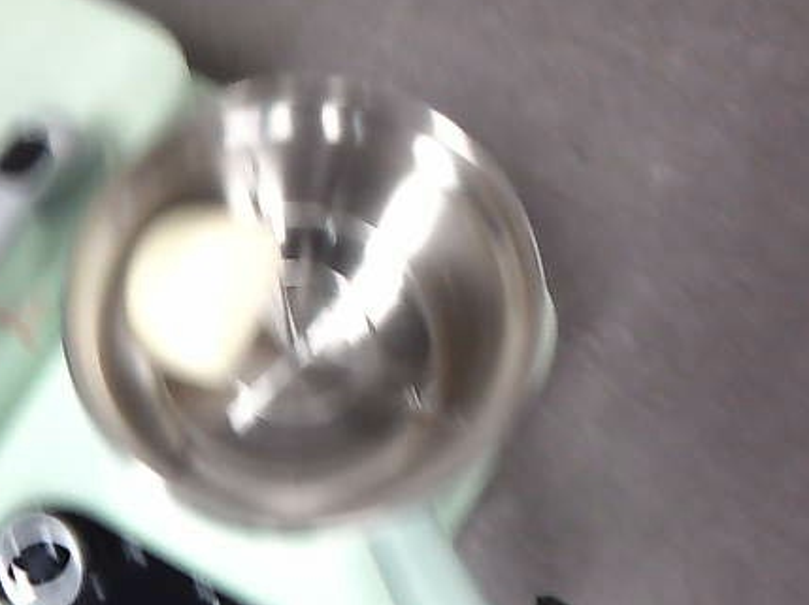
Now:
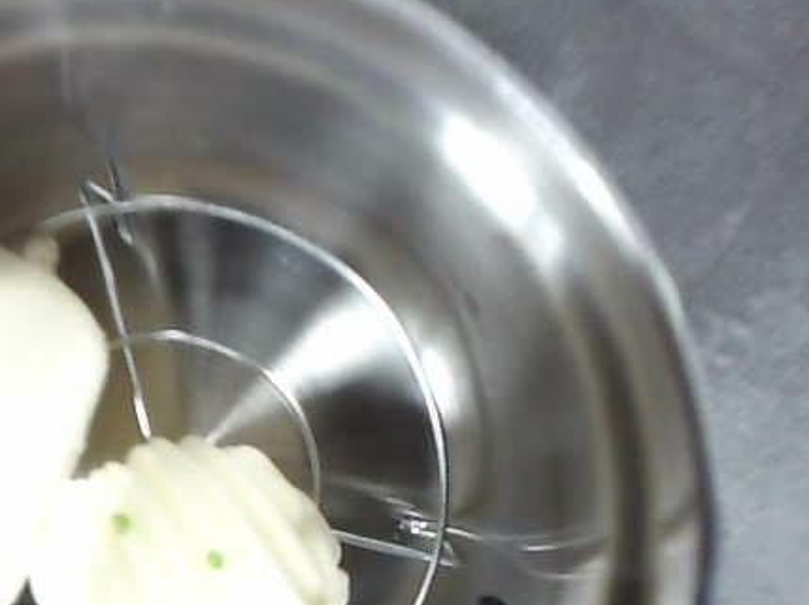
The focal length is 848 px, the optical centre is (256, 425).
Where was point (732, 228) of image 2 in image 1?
[585, 284]
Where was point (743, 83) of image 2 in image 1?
[586, 209]
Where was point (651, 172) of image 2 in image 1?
[539, 252]
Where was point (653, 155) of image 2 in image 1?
[540, 243]
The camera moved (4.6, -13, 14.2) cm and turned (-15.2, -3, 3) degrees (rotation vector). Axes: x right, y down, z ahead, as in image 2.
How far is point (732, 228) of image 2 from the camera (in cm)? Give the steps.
Match in image 1: (585, 284)
Lens distortion: small
Corrected for the turn = (585, 284) rotated by (15.2, 3, -3) degrees = (655, 8)
Parallax in y = 8 - 228 = -220 px
Pixels from centre = 8 - 425 = -417 px
Depth = (focal length * move down - pixels from centre * move ahead) / parallax = (848 * (-13) - (-417) * 14.2) / (-220) = (-11024 - (-5921.4)) / (-220) = -5102.6 / (-220) = 23.2 cm
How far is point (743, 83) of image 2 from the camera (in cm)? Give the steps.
Match in image 1: (586, 209)
Lens distortion: small
Corrected for the turn = (586, 209) rotated by (15.2, 3, -3) degrees = (661, -85)
Parallax in y = -85 - 83 = -168 px
Pixels from centre = -85 - 425 = -510 px
Depth = (focal length * move down - pixels from centre * move ahead) / parallax = (848 * (-13) - (-510) * 14.2) / (-168) = (-11024 - (-7242)) / (-168) = -3782 / (-168) = 22.5 cm
